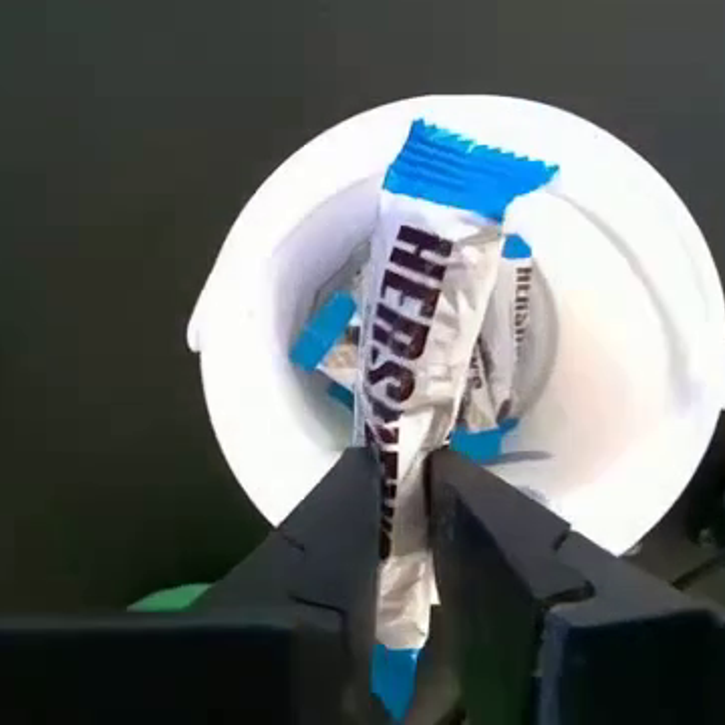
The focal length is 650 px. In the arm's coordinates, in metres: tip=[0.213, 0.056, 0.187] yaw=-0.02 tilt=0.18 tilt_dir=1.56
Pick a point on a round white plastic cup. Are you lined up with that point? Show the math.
Round white plastic cup: pixel (246, 383)
Where the gripper would land: (374, 326)
Error right in the image: about -0.043 m
Error up in the image: about -0.005 m
Image right, in the arm's axes = (cos(yaw), sin(yaw)) = (cos(-0.02), sin(-0.02)) = (1.000, -0.020)
Image up, in the arm's axes = (-sin(yaw), cos(yaw)) = (0.020, 1.000)
Move = error right * image right + error up * image up = -0.043 * (1.000, -0.020) + (-0.005) * (0.020, 1.000) = (-0.043, -0.004) m
New position = tip + move = (0.213, 0.056) + (-0.043, -0.004) = (0.170, 0.052) m
Length of the move = sqrt((-0.043)^2 + (-0.004)^2) = 0.043 m
Lined up (within 0.02 m)? 0.043 >= 0.02, so no
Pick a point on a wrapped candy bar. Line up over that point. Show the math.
Wrapped candy bar: pixel (417, 383)
Where the gripper would land: (374, 326)
Error right in the image: about -0.001 m
Error up in the image: about 0.018 m (measured in the arm's xy plane; from this camera angle, the point appears below the landing spot)
Image right, in the arm's axes = (cos(yaw), sin(yaw)) = (cos(-0.02), sin(-0.02)) = (1.000, -0.020)
Image up, in the arm's axes = (-sin(yaw), cos(yaw)) = (0.020, 1.000)
Move = error right * image right + error up * image up = -0.001 * (1.000, -0.020) + 0.018 * (0.020, 1.000) = (-0.001, 0.018) m
New position = tip + move = (0.213, 0.056) + (-0.001, 0.018) = (0.212, 0.074) m
Length of the move = sqrt((-0.001)^2 + 0.018^2) = 0.018 m
Already lined up (within 0.02 m)? 0.018 < 0.02, so yes
